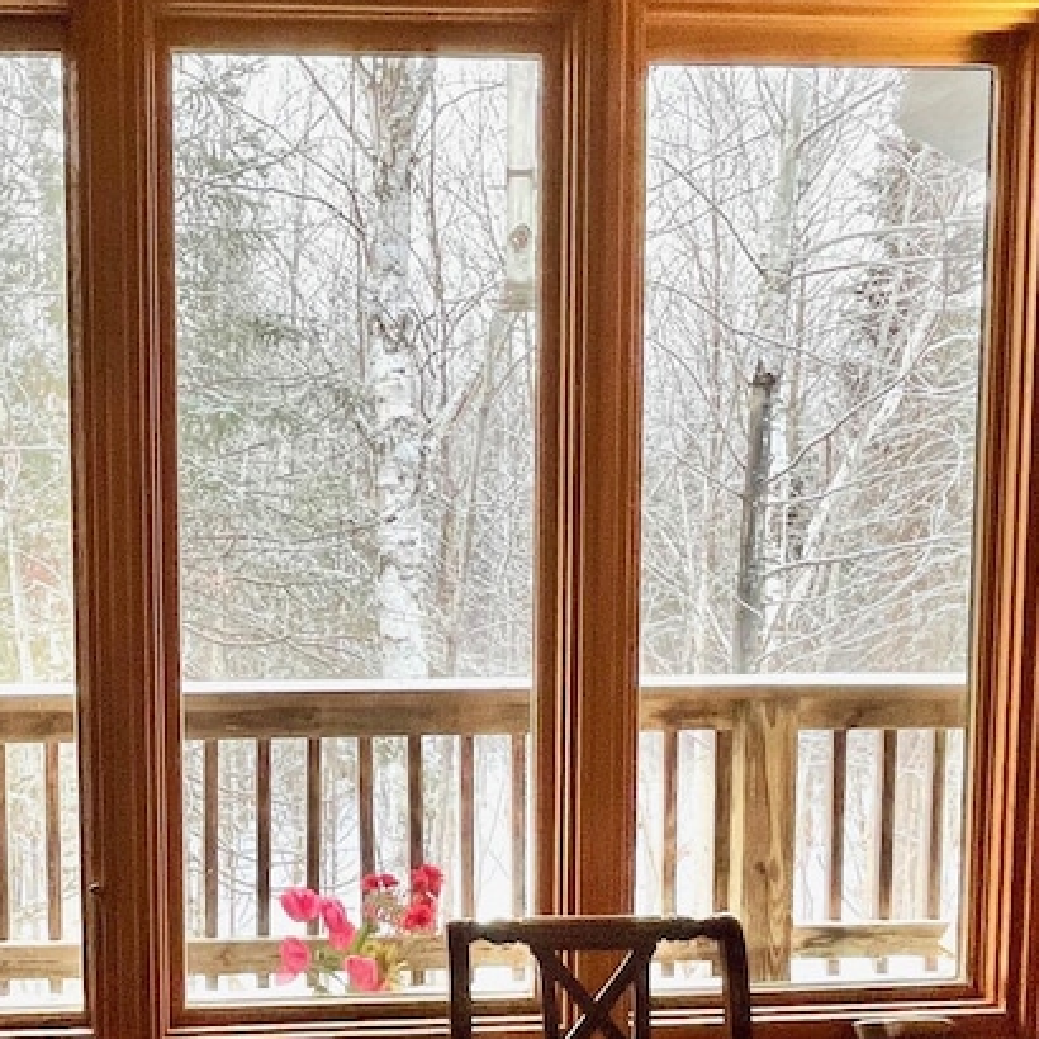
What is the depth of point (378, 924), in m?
2.176
